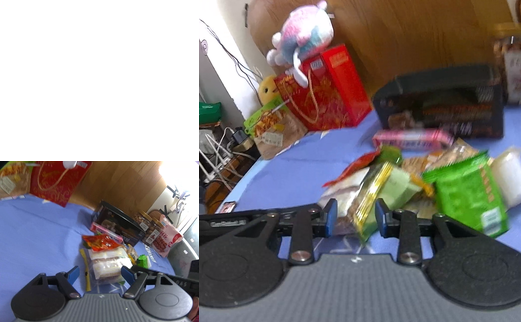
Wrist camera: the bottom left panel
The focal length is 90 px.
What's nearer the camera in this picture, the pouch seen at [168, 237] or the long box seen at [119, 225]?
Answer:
long box
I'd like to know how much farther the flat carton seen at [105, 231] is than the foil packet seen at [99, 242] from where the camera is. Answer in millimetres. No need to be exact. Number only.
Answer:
88
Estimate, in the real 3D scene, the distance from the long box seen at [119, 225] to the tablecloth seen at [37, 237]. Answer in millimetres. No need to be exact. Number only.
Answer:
249
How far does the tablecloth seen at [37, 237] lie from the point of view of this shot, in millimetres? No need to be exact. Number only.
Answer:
148
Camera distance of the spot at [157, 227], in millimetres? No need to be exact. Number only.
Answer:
459
